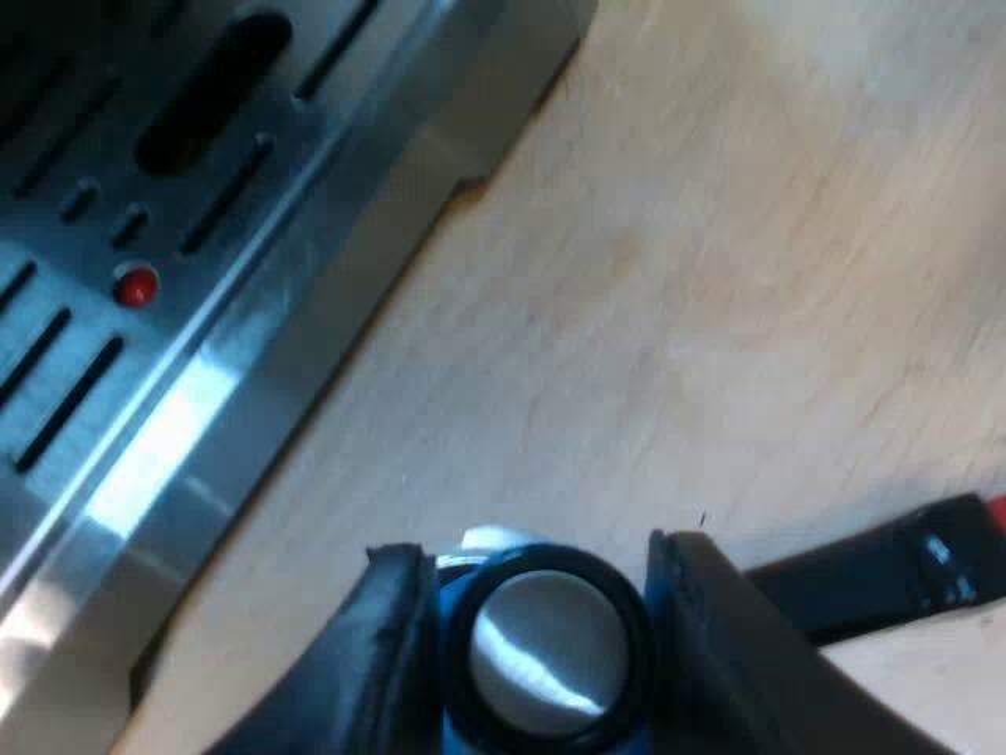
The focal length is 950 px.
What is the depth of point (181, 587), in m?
0.227
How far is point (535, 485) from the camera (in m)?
0.259
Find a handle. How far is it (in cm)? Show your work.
Pixel: (881, 570)
Edge pixels: (874, 528), (899, 625)
Size in pixels = √((899 − 874)² + (625 − 528)²) = 100 px
Real size ≈ 2.2 cm
Depth = focal length × real size ÷ size in pixels = 950 × 2.2 ÷ 100 = 20.9 cm
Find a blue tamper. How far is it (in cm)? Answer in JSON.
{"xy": [543, 653], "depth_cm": 10.4}
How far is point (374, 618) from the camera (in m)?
0.095
